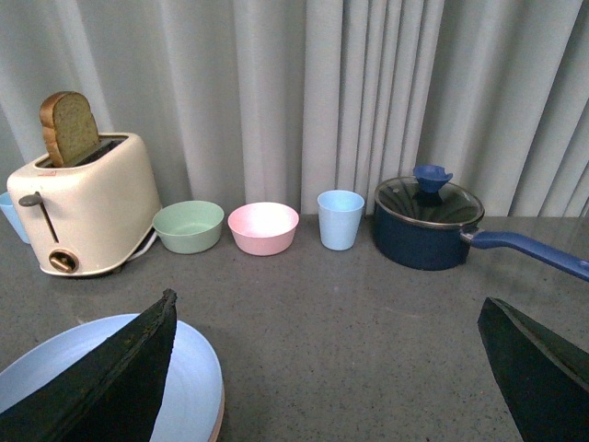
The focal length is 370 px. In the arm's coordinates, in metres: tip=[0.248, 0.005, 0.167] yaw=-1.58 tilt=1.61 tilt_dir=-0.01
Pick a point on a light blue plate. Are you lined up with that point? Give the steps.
Light blue plate: at (193, 393)
Where the gripper would land if it went straight down: below the picture
Error right in the picture ≈ -0.117 m
Error up in the picture ≈ 0.164 m
Picture right, in the arm's axes = (cos(yaw), sin(yaw)) = (cos(-1.58), sin(-1.58)) = (-0.009, -1.000)
Picture up, in the arm's axes = (-sin(yaw), cos(yaw)) = (1.000, -0.009)
Move = error right · picture right + error up · picture up = -0.117 · (-0.009, -1.000) + 0.164 · (1.000, -0.009) = (0.165, 0.116) m
Goal = tip + move = (0.248, 0.005) + (0.165, 0.116) = (0.413, 0.121) m
Distance to move = √(0.165² + 0.116²) = 0.202 m
Lined up (within 0.02 m)? 0.202 ≥ 0.02, so no
